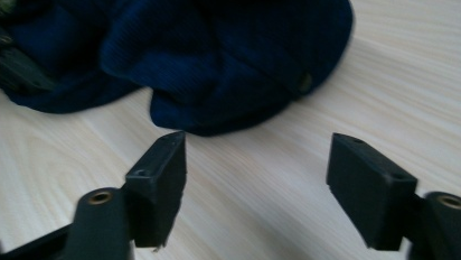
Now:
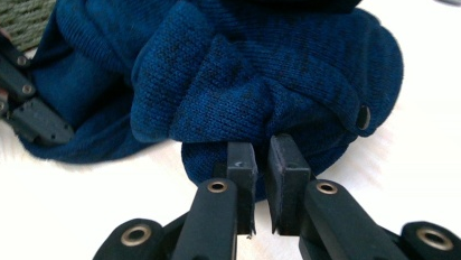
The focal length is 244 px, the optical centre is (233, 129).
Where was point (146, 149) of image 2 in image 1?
[131, 93]
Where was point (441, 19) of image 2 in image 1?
out of view
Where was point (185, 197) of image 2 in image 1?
hidden
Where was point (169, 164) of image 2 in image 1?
hidden
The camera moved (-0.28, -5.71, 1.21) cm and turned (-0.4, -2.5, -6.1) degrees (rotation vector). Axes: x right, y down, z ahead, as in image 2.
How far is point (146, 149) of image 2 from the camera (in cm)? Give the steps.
Match in image 1: (131, 93)
Lens distortion: small
Without the rotation = (131, 93) rotated by (0.4, 2.5, 6.1) degrees = (148, 82)
Disparity in y = 82 - 149 = -67 px
Pixels from centre = 82 - 129 = -47 px
Depth = (focal length * move down - pixels from centre * move ahead) / disparity = (244 * (-5.71) - (-47) * 1.21) / (-67) = (-1393.24 - (-56.87)) / (-67) = -1336.37 / (-67) = 19.9 cm
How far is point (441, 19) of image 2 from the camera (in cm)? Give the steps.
Match in image 1: out of view, so can't triangulate
Depth by eye: about 25.7 cm
